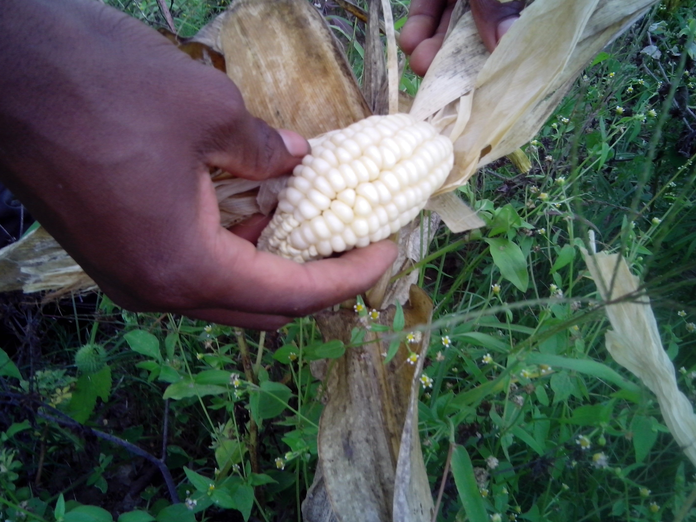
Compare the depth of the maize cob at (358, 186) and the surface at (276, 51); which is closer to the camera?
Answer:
Looks like the maize cob at (358, 186).
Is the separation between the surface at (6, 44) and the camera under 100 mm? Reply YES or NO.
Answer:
NO
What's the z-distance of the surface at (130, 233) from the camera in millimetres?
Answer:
Close to 196 mm.
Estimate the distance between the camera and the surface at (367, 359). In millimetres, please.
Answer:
I'd say 275 mm.
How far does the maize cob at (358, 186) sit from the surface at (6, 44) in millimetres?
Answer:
~140 mm
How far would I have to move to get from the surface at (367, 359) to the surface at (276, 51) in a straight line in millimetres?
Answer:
Around 161 mm, point to point.
